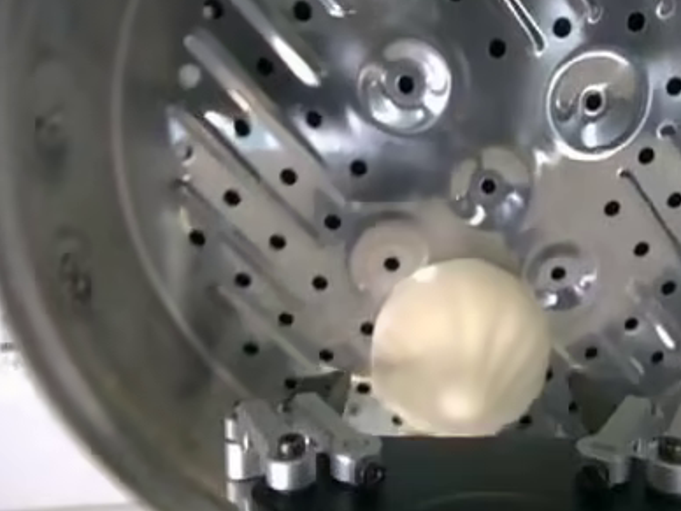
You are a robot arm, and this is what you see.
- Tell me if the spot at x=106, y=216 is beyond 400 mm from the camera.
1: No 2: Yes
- 1
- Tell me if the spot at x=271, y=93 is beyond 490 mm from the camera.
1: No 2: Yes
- 1
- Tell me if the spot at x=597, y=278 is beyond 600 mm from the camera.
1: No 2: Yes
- 1
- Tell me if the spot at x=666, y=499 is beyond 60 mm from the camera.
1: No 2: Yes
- 2
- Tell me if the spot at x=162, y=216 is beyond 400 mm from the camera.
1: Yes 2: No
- 2
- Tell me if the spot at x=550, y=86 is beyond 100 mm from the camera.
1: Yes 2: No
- 1
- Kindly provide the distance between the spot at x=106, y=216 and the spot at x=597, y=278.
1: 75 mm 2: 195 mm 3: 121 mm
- 2
